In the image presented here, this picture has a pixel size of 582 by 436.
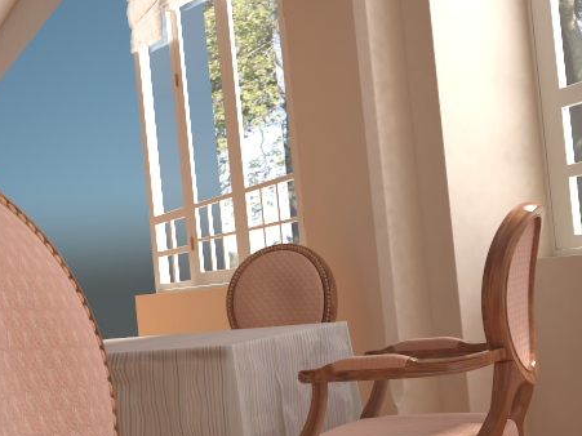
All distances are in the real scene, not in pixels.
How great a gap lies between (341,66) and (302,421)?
57.9 inches

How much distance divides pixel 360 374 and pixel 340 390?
22.0 inches

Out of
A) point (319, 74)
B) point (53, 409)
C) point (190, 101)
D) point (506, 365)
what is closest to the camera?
point (53, 409)

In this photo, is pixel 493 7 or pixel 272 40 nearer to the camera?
pixel 493 7

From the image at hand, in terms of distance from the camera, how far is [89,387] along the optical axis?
3.04 ft

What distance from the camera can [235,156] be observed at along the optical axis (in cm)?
616

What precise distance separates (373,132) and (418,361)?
1.38 metres

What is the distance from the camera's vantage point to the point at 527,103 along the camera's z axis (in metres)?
3.72

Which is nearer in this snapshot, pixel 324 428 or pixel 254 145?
pixel 324 428

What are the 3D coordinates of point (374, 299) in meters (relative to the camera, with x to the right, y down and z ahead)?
(0.27, 0.27, 3.74)

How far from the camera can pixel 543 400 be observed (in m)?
3.54

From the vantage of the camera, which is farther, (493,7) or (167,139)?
(167,139)

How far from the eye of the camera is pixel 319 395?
255cm

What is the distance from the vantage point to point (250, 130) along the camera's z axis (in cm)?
596

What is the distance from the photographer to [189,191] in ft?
22.7

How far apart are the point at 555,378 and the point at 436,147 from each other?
788 mm

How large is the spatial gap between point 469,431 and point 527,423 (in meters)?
1.11

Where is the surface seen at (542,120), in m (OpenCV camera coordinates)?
(0.79, -0.31, 3.71)

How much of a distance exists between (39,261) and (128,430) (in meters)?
1.70

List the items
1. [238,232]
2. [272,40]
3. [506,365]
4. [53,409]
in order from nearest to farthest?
[53,409] < [506,365] < [272,40] < [238,232]

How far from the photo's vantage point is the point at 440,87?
142 inches

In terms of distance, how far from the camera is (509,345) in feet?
8.17

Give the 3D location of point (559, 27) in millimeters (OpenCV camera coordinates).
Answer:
(819, -582, 3625)
